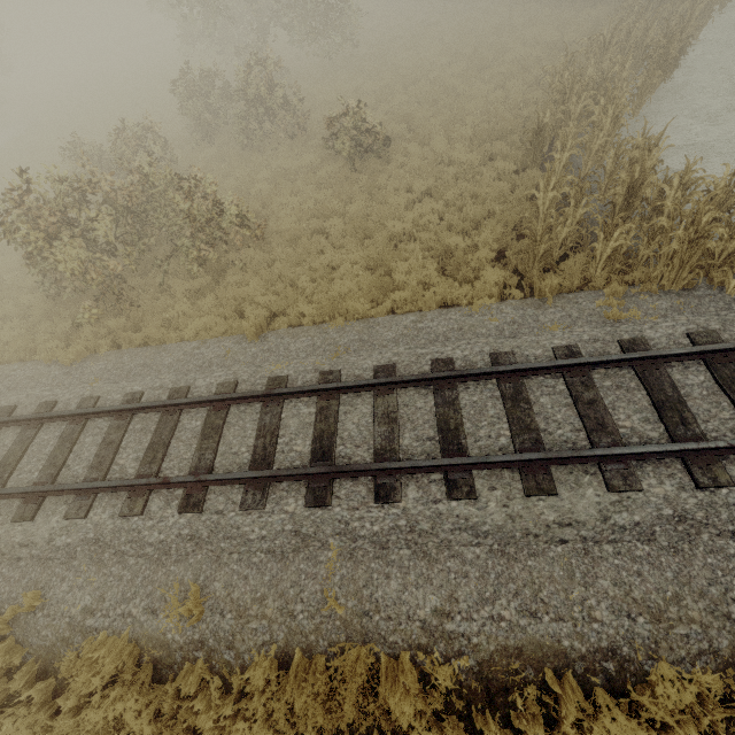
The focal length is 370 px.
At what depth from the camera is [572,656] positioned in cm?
416

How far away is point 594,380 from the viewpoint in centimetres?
576

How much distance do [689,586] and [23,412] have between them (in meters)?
11.7

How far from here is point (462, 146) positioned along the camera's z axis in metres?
11.8

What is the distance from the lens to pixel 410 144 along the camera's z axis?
12.9 m

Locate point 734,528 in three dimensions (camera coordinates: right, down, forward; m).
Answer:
(4.40, 1.93, 4.40)

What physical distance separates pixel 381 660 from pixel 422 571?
1.08 m

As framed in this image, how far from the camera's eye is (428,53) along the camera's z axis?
64.4ft

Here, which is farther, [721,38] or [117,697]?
[721,38]

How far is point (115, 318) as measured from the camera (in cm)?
1046

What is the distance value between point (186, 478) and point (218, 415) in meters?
1.27

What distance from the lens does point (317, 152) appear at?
45.2 feet

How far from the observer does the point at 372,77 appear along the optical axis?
19.2 m

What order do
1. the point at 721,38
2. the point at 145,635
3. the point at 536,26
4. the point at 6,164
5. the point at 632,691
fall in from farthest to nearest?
the point at 6,164 > the point at 536,26 > the point at 721,38 > the point at 145,635 > the point at 632,691

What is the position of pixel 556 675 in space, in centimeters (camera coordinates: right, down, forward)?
(215, 351, 419)

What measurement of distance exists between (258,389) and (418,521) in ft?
12.5

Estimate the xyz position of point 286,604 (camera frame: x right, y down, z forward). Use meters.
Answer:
(-1.07, 3.13, 4.85)

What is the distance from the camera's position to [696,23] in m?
13.4

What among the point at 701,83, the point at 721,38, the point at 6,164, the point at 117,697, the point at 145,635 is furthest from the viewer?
the point at 6,164

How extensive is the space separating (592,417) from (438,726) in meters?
4.36

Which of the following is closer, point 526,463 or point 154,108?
point 526,463

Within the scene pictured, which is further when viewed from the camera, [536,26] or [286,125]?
[536,26]

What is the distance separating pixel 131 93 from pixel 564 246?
3310 cm
